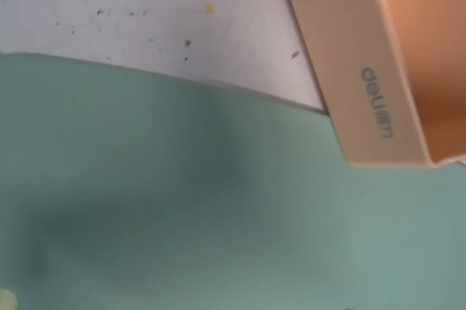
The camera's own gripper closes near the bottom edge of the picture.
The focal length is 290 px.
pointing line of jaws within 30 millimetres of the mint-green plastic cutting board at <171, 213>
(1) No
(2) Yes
2

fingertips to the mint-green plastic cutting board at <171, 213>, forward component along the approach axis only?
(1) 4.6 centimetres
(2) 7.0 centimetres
1

